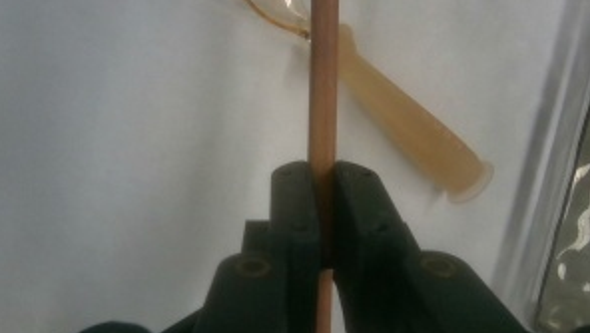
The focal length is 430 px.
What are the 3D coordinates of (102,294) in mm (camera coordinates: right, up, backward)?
(-66, -44, -146)

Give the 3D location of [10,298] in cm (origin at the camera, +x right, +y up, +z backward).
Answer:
(-9.3, -4.3, -13.8)

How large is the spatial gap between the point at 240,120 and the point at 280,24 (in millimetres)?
37

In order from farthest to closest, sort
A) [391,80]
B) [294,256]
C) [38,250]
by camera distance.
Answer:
[391,80]
[38,250]
[294,256]

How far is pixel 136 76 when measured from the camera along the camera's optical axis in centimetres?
14.4

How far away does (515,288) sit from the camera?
190 mm

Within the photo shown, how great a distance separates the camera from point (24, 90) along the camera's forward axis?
0.14m

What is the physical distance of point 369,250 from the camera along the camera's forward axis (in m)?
0.07

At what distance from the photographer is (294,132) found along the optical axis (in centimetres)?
16.0

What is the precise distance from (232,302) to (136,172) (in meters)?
0.10

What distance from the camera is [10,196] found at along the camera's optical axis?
13.6 cm

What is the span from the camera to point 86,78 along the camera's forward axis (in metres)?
0.14

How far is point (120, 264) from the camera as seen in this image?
5.78 inches

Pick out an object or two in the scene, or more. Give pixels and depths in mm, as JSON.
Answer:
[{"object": "thin brown stick", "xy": [321, 48], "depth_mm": 82}]

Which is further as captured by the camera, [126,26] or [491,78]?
[491,78]

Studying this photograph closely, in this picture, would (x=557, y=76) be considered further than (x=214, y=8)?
Yes

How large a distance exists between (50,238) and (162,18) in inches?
3.23

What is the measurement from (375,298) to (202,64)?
0.11 meters
